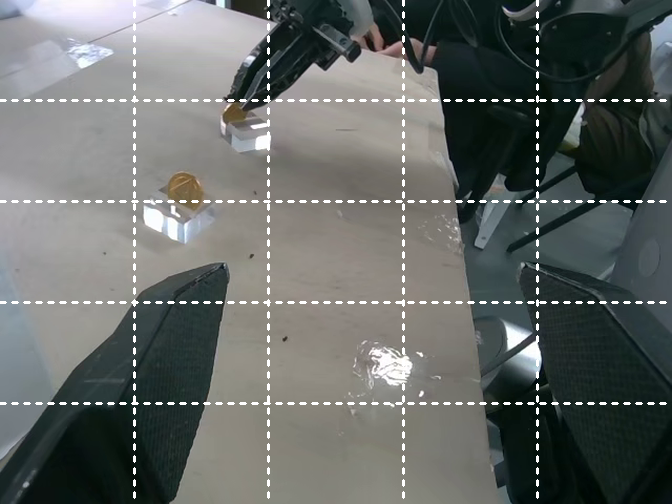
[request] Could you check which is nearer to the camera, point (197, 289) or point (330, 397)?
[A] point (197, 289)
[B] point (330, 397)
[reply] A
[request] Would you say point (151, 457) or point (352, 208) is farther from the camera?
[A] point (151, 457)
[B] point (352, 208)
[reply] B
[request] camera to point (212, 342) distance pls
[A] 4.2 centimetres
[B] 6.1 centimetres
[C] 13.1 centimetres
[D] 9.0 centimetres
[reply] D
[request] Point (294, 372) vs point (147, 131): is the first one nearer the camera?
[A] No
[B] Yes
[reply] B
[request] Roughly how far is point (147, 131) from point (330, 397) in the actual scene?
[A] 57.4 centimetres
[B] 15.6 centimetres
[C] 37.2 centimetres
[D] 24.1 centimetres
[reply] D
